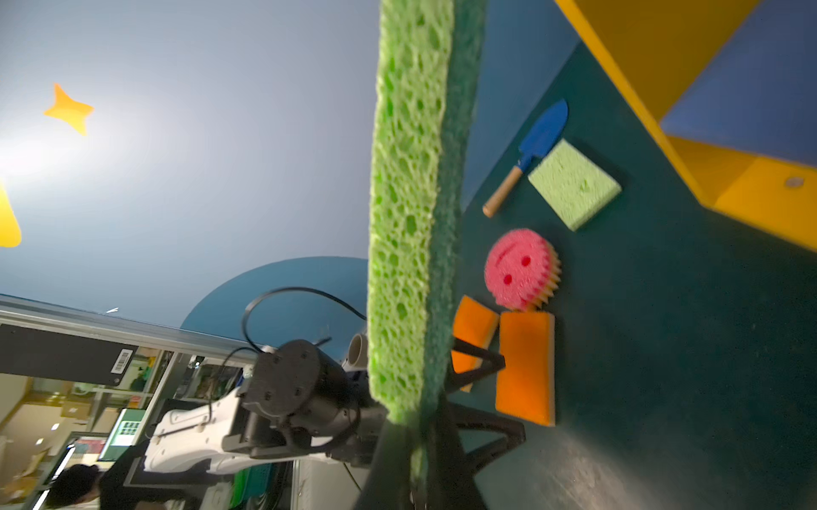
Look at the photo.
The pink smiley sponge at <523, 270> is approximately 4 inches in width.
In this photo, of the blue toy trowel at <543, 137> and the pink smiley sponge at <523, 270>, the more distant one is the blue toy trowel.
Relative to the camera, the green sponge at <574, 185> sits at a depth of 15 inches.
